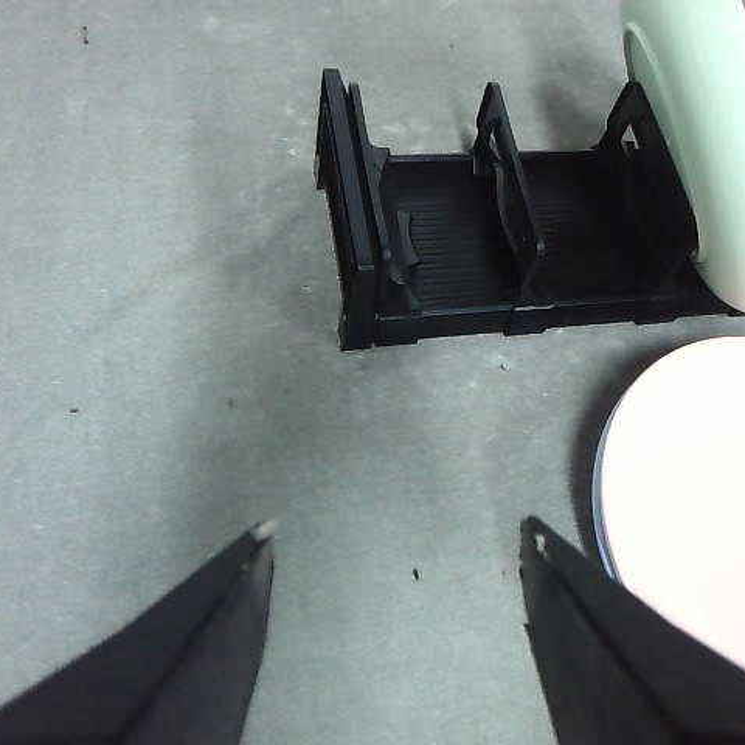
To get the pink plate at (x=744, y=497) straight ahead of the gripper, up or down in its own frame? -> Down
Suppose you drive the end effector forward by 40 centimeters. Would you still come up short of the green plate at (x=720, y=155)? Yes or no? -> No
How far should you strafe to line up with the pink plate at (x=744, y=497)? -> 18.0 centimeters right
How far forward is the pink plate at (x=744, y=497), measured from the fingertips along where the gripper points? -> Around 21.9 centimeters
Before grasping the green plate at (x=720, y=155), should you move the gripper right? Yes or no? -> Yes
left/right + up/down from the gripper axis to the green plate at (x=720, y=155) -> 12.5 centimeters right, then 5.4 centimeters up
